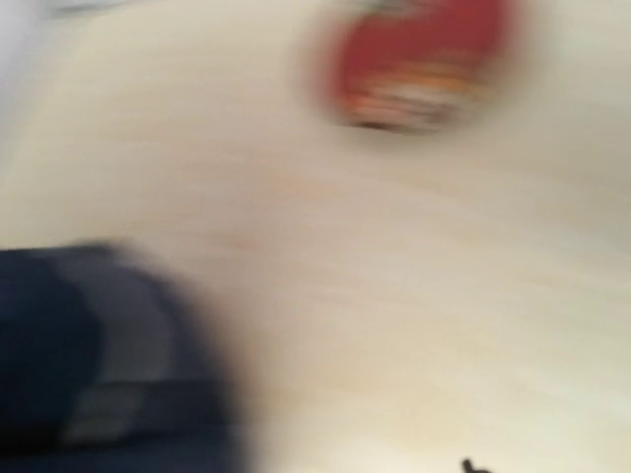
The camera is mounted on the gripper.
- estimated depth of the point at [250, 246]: 33.8 cm.
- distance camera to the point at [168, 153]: 40.8 cm.
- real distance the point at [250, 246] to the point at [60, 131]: 30.5 cm.
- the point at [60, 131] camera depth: 50.1 cm.
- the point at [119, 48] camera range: 50.5 cm.
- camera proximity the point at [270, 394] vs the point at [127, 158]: The point at [270, 394].
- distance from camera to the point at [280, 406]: 28.9 cm.
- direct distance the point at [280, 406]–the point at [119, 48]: 41.8 cm.
